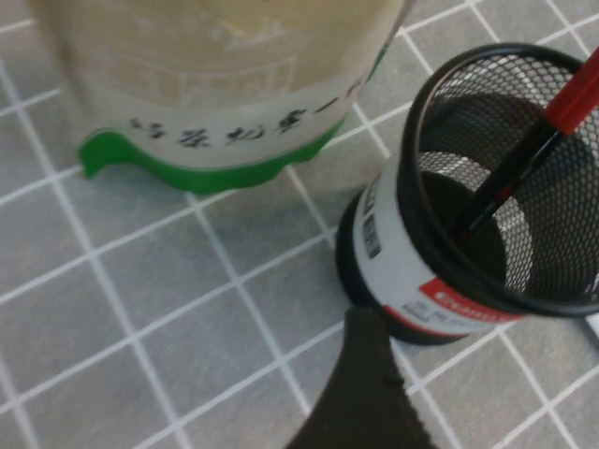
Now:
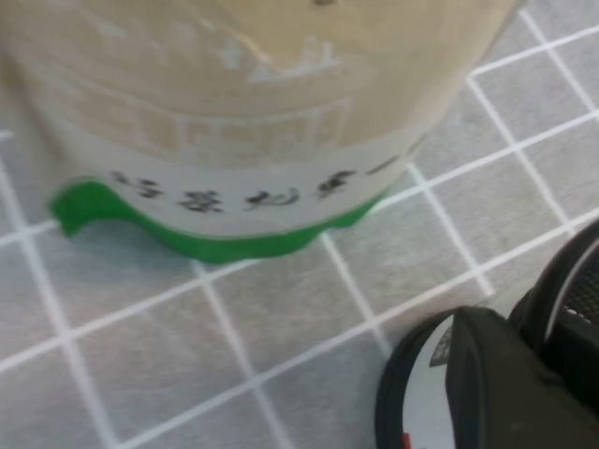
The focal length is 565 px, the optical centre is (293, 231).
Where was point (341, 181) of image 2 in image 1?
[296, 119]
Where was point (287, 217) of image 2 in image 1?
[258, 150]
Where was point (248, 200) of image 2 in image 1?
[228, 135]
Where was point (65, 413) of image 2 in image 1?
[97, 310]
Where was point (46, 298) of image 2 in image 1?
[72, 226]
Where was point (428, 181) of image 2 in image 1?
[370, 120]
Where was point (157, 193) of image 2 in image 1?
[162, 133]
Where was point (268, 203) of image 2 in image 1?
[243, 137]
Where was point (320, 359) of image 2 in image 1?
[290, 262]
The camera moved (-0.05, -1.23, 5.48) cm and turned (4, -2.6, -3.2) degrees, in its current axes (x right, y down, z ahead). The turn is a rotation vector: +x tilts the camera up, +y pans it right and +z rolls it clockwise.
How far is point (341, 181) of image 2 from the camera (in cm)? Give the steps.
Same point in image 1: (296, 119)
Lens distortion: small
With the camera's turn undone = (296, 119) rotated by (-4, 2.6, 3.2) degrees = (327, 160)
Shift in y = 160 - 181 = -21 px
Pixels from centre = 160 - 231 = -71 px
Depth = (focal length × move down - pixels from centre × move ahead) / shift = (565 × (-1.23) - (-71) × 5.48) / (-21) = (-694.95 - (-389.08)) / (-21) = -305.87 / (-21) = 14.6 cm
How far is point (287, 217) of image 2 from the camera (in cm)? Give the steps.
Same point in image 1: (258, 150)
Lens distortion: small
With the camera's turn undone = (258, 150) rotated by (-4, 2.6, 3.2) degrees = (287, 189)
Shift in y = 189 - 217 = -28 px
Pixels from centre = 189 - 231 = -42 px
Depth = (focal length × move down - pixels from centre × move ahead) / shift = (565 × (-1.23) - (-42) × 5.48) / (-28) = (-694.95 - (-230.16)) / (-28) = -464.79 / (-28) = 16.6 cm
